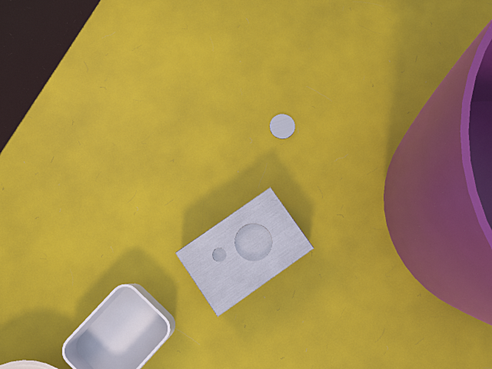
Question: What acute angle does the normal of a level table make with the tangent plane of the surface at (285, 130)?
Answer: ~90°

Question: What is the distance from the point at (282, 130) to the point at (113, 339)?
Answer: ~22.2 centimeters

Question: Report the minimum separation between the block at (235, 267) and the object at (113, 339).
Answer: ~3.3 centimeters

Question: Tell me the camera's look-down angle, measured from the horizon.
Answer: ~80°

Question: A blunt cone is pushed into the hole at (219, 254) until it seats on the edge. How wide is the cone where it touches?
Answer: ~1.1 centimeters

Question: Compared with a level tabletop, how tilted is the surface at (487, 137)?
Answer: ~0°

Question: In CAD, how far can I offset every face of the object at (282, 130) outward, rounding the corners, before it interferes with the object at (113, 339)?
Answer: ~16.8 centimeters

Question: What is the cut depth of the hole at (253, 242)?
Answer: ~0.6 centimeters

